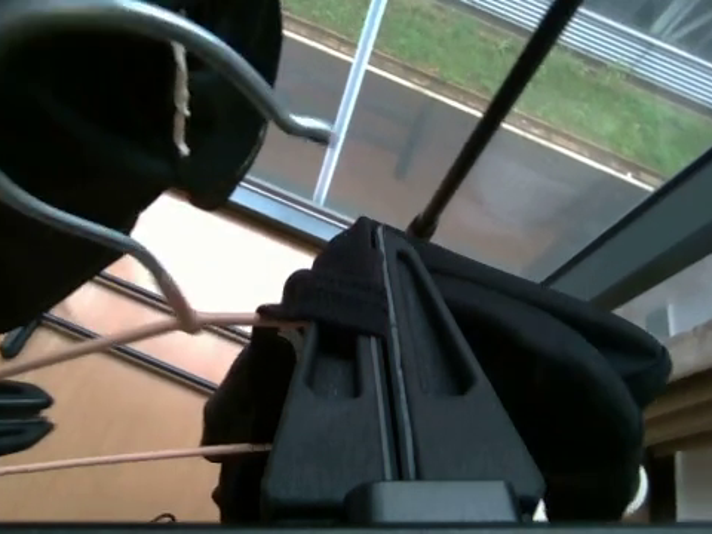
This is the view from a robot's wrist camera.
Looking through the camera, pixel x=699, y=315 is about 1.041m away.
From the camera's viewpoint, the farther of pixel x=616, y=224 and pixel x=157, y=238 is pixel x=157, y=238.
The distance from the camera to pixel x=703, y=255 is 0.898m.
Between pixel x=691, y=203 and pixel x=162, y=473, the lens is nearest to pixel x=691, y=203.
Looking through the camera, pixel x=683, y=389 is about 1.075m away.
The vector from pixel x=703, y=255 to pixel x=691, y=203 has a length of 0.097m.
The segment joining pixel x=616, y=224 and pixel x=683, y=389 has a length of 0.387m.
